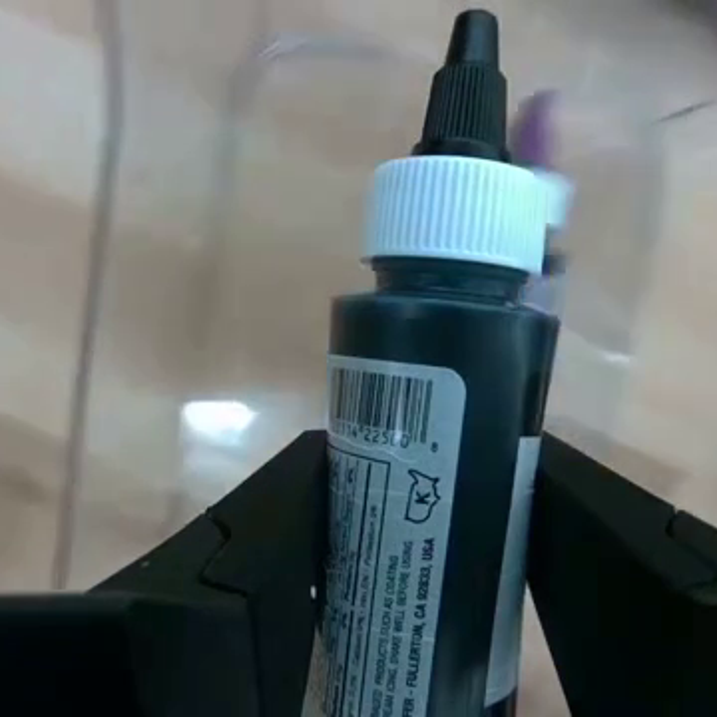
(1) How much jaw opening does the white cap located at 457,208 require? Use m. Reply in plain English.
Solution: roughly 0.013 m
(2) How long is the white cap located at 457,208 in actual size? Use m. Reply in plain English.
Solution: Around 0.025 m, longest side.
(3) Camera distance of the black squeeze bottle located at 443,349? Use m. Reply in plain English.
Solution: It's about 0.082 m away.
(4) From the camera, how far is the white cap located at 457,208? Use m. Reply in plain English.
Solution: Approximately 0.084 m.
